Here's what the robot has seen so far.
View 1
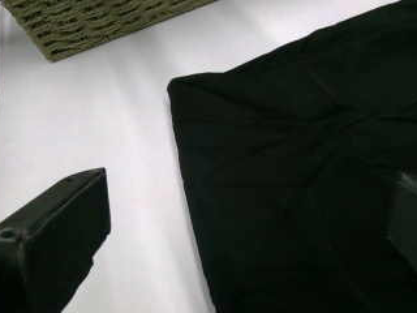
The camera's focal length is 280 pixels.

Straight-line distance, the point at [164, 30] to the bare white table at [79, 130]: 138 mm.
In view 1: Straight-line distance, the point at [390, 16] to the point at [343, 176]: 159 mm.
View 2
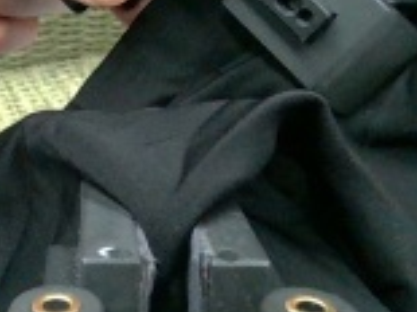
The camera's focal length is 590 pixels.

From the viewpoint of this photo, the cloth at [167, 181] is 84 mm away.
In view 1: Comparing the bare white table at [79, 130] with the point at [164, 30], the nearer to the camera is the bare white table at [79, 130].
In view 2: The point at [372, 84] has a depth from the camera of 139 mm.
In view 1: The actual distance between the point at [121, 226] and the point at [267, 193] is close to 88 mm.
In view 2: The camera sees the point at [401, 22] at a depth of 128 mm.
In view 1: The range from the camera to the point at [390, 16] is 222 mm.
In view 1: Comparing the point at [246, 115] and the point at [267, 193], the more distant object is the point at [246, 115].
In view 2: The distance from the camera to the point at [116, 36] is 603 mm.
